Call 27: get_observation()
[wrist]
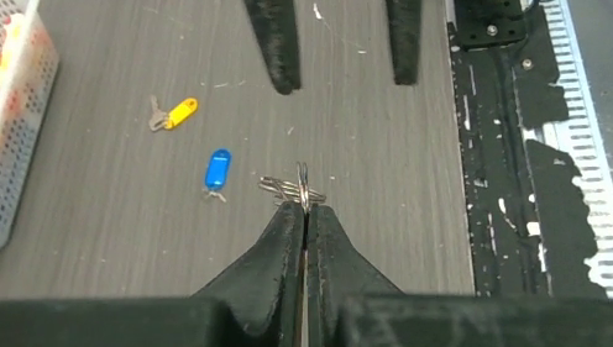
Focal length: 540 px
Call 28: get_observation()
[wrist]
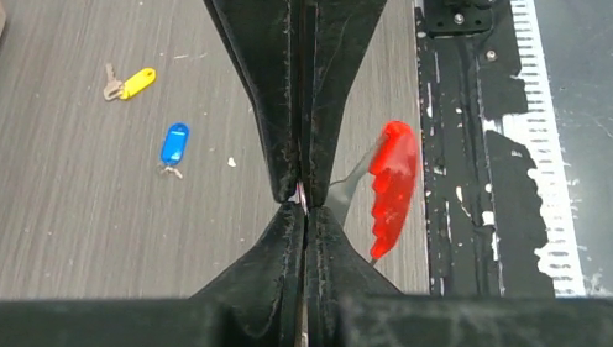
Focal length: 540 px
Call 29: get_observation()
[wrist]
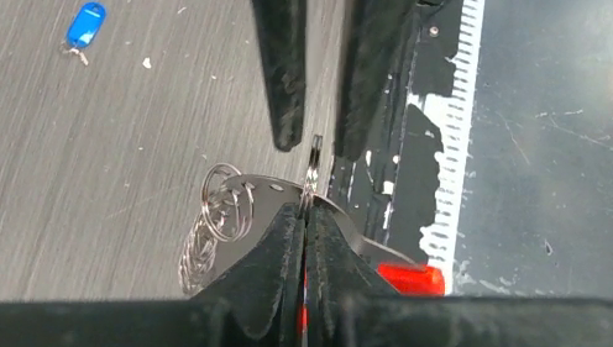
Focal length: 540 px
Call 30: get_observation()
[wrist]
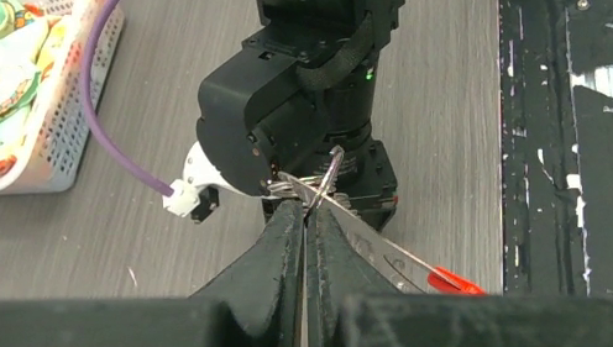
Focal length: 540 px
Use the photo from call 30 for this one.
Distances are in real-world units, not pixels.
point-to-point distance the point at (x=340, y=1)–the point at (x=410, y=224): 260 millimeters
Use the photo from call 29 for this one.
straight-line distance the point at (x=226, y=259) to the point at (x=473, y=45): 337 millimeters
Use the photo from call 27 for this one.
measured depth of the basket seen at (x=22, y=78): 616 millimeters
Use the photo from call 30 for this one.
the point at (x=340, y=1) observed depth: 266 millimeters
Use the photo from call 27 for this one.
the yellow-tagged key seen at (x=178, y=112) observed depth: 626 millimeters
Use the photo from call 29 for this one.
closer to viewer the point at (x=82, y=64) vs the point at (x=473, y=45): The point at (x=82, y=64)
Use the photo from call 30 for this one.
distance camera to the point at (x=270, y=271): 95 millimeters
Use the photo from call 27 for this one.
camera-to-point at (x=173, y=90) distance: 647 millimeters
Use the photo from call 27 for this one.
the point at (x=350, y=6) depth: 639 millimeters
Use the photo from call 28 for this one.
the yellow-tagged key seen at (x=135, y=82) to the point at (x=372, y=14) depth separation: 497 millimeters
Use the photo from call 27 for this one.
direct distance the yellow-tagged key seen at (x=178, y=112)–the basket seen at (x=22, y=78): 185 millimeters
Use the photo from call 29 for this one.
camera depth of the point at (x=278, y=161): 495 millimeters
